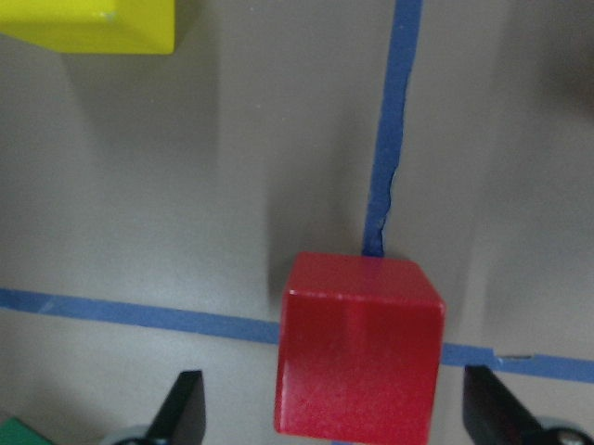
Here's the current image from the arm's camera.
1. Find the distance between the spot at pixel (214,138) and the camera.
The spot at pixel (214,138) sits about 17.3 centimetres away.
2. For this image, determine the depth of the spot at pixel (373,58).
That's 16.3 centimetres.
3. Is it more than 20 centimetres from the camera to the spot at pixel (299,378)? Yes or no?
no
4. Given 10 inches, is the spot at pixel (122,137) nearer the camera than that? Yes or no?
yes
